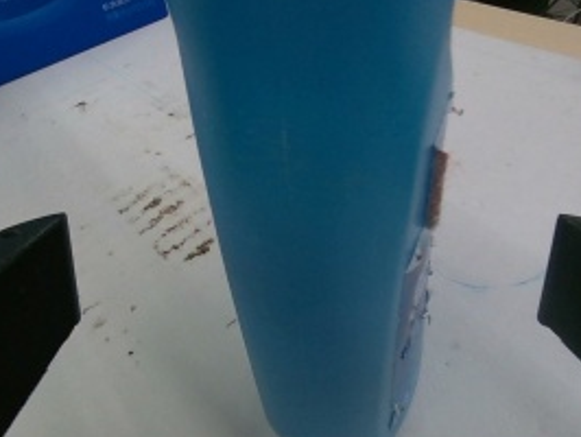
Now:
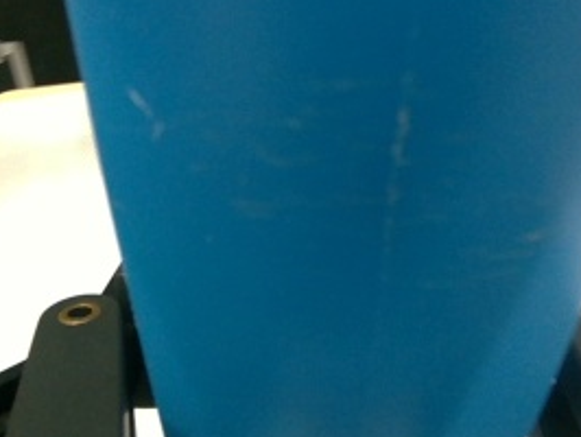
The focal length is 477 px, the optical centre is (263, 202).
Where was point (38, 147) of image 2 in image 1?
out of view
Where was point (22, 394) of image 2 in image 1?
on the gripper
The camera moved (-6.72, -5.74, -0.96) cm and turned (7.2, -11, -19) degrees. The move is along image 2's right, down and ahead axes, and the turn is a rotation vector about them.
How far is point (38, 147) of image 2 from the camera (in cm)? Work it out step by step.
Match in image 1: out of view, so can't triangulate
Depth by eye: about 45.0 cm
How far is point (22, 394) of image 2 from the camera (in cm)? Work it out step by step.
Match in image 1: it moves with the camera, so can't triangulate
Depth by eye: about 6.1 cm
